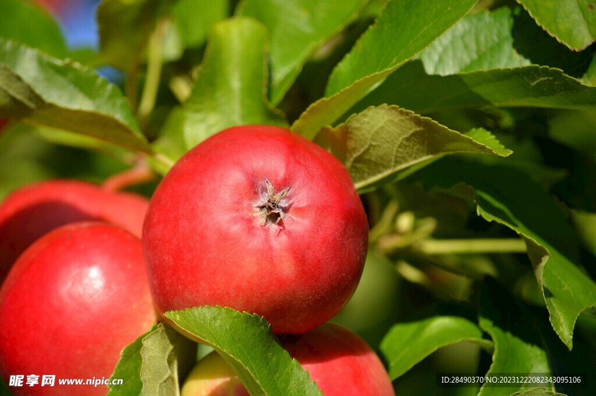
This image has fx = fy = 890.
Out of the surface at <323, 134> and the apple calyx, the one further from the camera is the surface at <323, 134>.
From the viewpoint of this photo, the green leaf at <396, 144> is 12.4 inches away.
From the lens, the ripe red apple at <256, 229> is about 10.9 inches away.
The estimated depth of the surface at <49, 331> from the camera is 12.2 inches.
